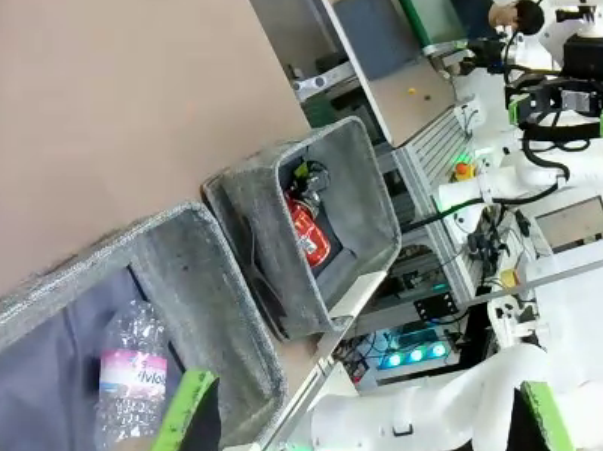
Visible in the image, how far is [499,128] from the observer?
251.0 centimetres

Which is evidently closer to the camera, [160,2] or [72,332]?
[72,332]

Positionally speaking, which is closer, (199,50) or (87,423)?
(87,423)

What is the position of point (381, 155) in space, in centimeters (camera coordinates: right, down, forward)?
(25.5, -22.7, 173.6)

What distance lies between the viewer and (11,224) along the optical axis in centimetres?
42.4

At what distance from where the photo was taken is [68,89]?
51.4 centimetres

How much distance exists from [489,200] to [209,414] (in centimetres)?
178.1

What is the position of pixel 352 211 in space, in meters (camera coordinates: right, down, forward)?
(0.080, -0.023, 0.859)

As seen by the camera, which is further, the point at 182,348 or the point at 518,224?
the point at 518,224

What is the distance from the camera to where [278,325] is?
64.8cm

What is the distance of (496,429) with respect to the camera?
0.679 meters

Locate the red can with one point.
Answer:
[307,227]

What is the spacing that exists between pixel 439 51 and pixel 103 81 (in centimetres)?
147.6

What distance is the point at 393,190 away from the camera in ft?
5.886

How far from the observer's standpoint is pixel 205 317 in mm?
527

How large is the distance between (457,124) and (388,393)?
1.750 metres

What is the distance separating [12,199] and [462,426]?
0.673 metres

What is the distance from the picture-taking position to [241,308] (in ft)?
1.671
